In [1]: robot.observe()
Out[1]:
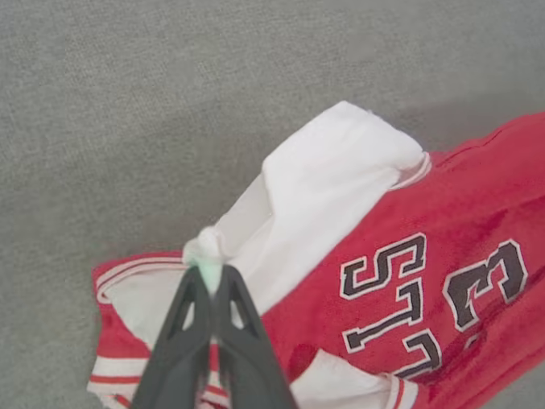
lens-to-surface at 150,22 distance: 24.6 cm
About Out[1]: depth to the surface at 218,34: 26.0 cm
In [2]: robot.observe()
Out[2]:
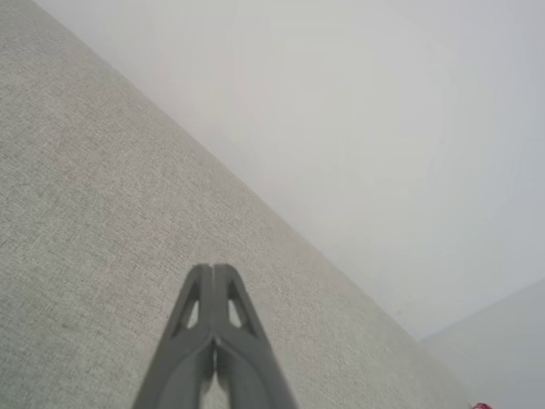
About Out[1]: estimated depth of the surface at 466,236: 28.4 cm
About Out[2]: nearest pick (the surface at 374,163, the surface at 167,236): the surface at 167,236
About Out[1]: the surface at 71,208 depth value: 20.3 cm
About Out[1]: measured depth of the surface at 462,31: 34.6 cm
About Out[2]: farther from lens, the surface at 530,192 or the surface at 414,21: the surface at 530,192
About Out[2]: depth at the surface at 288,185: 68.6 cm
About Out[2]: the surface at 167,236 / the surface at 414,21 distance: 46.3 cm
